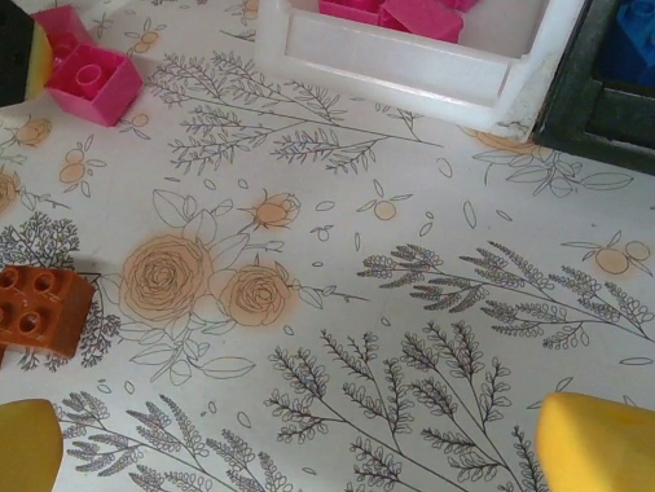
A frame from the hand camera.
Question: What's the offset between my fingertips and the pink lego seen at (413, 11), per axis of my own frame? (in inches)
Answer: right by 2.1 inches, then up by 2.6 inches, then forward by 6.7 inches

Question: What's the depth to the orange-brown lego seen at (39, 304)? (in inches)
Answer: 7.7 inches

Question: How far do I shift left or right to line up with the orange-brown lego seen at (39, 304)? (in inches)
Answer: left by 3.9 inches

